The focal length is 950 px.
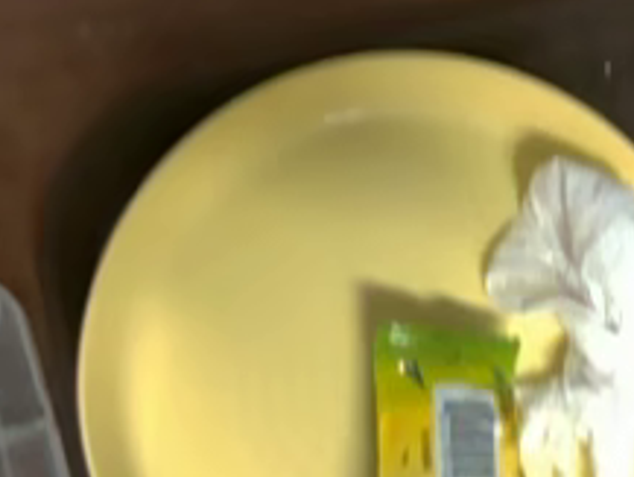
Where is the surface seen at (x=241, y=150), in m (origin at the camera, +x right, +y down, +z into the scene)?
(-0.022, -0.026, 0.289)

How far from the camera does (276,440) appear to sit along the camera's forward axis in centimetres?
28.0

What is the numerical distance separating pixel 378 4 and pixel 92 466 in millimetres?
170

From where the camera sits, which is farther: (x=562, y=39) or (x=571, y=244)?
(x=562, y=39)

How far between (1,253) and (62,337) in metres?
0.03

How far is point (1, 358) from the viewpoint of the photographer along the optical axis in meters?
0.29

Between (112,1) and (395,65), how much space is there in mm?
99

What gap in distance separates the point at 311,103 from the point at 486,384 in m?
0.10

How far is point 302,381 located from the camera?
0.28 meters

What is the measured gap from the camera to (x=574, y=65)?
1.019 ft

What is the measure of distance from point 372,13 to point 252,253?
0.09 m

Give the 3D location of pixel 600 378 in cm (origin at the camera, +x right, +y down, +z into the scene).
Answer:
(8.1, 4.0, 26.3)

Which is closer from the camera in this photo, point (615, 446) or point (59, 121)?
point (615, 446)

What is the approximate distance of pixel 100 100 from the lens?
31.1cm

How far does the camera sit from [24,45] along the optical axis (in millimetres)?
315

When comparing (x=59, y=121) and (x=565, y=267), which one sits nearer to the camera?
(x=565, y=267)

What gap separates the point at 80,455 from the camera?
280mm

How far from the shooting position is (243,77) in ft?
1.02

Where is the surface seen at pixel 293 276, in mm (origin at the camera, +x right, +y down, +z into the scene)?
(-6, 11, 290)

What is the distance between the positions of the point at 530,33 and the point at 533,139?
0.04m

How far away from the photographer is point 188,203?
0.937ft
